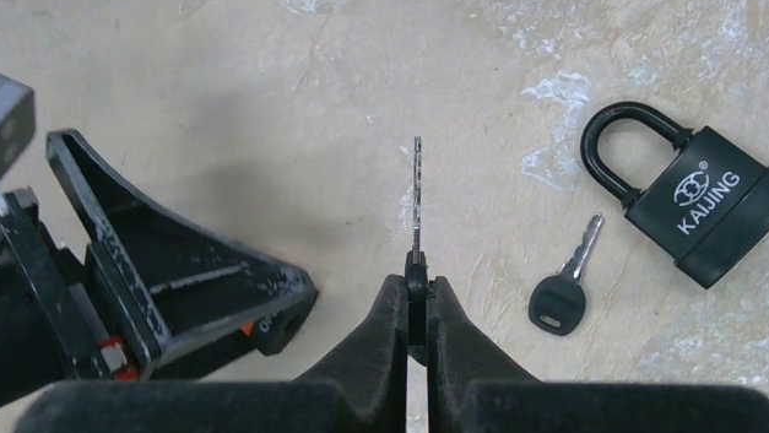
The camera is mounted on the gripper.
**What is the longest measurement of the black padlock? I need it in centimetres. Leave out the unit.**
8.5

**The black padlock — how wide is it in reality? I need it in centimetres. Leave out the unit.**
5.1

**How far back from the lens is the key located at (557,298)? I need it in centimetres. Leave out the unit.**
26.5

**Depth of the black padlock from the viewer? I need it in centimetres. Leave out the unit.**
22.2

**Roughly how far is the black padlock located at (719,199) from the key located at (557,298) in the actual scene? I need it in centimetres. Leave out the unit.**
8.6

